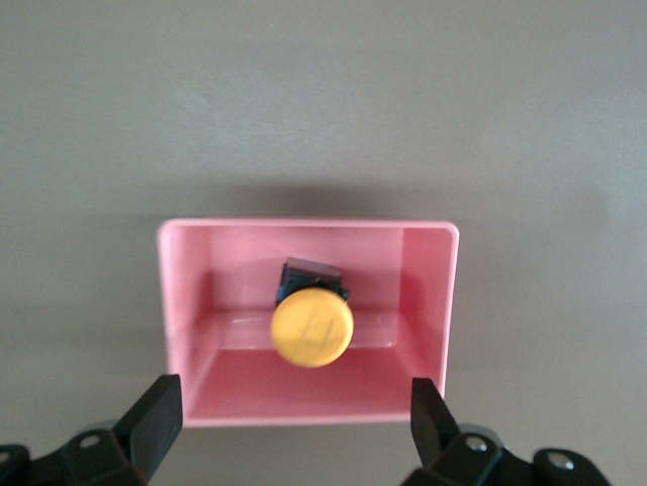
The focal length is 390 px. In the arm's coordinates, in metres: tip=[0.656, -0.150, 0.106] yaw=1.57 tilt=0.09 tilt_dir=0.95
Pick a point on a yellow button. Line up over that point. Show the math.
Yellow button: pixel (313, 327)
Going straight down, the gripper lands at: (299, 362)
Offset right in the picture ≈ 0.008 m
Offset up in the picture ≈ 0.018 m
Picture right, in the arm's axes = (cos(yaw), sin(yaw)) = (cos(1.57), sin(1.57)) = (0.001, 1.000)
Picture up, in the arm's axes = (-sin(yaw), cos(yaw)) = (-1.000, 0.001)
Move = offset right * picture right + offset up * picture up = 0.008 * (0.001, 1.000) + 0.018 * (-1.000, 0.001) = (-0.018, 0.008) m
Goal = tip + move = (0.656, -0.150) + (-0.018, 0.008) = (0.638, -0.142) m
Distance to move = sqrt((-0.018)^2 + 0.008^2) = 0.01970 m
Already lined up (within 0.02 m)? 0.01970 < 0.02, so yes
